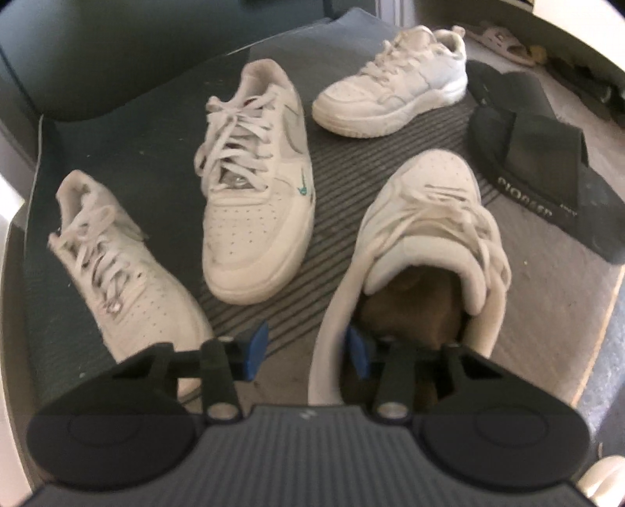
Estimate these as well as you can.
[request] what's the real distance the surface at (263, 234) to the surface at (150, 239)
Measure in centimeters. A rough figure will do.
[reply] 17
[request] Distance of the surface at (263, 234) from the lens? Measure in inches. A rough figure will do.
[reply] 9
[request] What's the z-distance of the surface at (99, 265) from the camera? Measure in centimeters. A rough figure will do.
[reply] 20
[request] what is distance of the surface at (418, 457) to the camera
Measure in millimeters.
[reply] 46
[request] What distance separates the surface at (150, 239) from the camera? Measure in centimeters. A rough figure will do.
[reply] 31
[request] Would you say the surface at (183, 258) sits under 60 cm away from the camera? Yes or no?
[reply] Yes.
